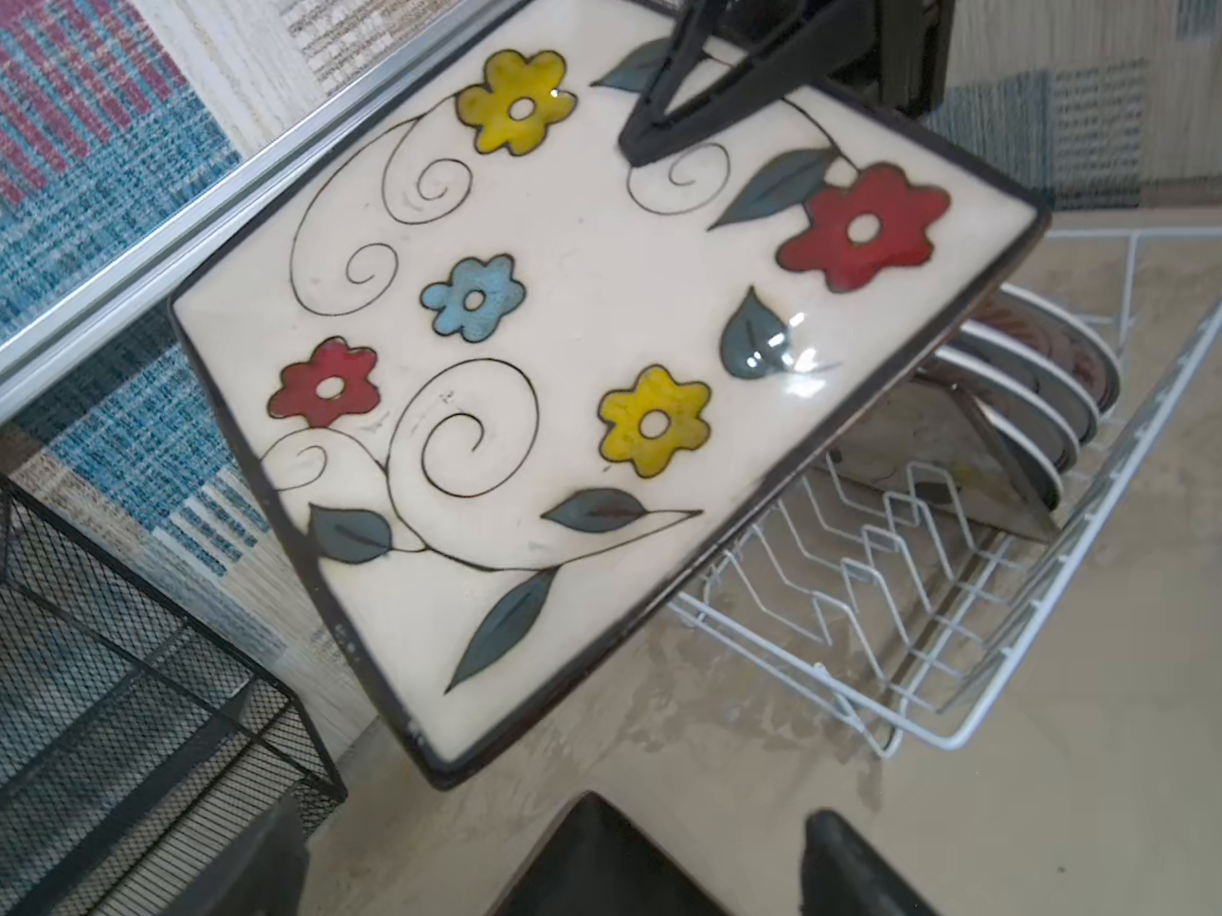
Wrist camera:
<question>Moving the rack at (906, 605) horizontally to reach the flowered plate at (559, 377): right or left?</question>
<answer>left</answer>
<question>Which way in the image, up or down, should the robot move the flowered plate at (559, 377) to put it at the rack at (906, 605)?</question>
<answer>down</answer>
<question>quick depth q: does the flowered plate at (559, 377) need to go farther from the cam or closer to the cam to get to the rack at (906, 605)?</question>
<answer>farther</answer>
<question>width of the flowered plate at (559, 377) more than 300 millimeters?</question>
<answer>no</answer>
